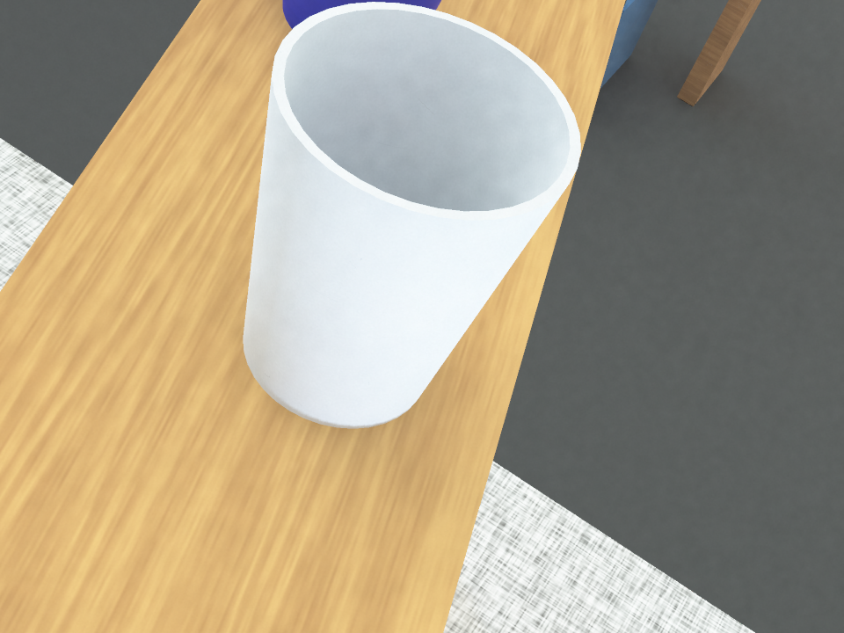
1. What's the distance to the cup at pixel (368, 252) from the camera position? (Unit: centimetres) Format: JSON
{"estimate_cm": 35.9}
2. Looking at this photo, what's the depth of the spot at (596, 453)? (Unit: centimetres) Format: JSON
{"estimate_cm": 220.1}
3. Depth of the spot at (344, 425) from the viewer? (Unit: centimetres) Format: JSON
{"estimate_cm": 42.4}
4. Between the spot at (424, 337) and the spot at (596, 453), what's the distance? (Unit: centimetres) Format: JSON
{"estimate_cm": 184.1}
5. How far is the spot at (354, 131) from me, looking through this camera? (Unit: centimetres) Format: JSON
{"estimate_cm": 41.9}
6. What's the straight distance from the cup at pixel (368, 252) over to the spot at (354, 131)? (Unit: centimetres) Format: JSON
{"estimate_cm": 7.1}
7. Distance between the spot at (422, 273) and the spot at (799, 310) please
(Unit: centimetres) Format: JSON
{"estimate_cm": 229.0}
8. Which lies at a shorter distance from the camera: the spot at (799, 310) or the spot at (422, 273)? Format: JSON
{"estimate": "spot at (422, 273)"}
